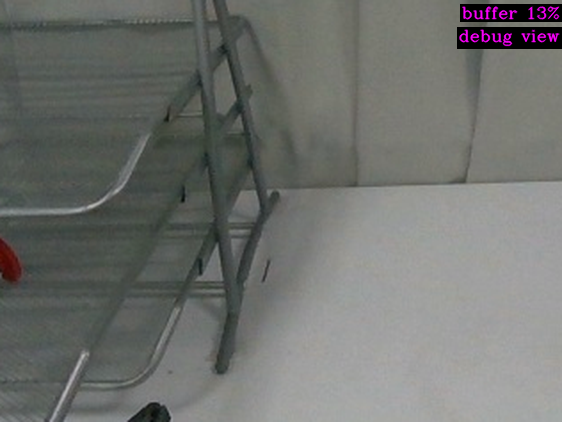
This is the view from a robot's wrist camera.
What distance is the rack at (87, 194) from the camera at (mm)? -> 412 mm
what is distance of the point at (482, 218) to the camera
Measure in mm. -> 675 mm
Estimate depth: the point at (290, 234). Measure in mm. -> 684 mm
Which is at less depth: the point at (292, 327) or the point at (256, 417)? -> the point at (256, 417)
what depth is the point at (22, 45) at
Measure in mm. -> 715 mm
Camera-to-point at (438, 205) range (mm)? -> 706 mm
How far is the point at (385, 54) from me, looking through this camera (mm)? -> 673 mm
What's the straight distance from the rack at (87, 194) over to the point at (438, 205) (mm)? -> 396 mm
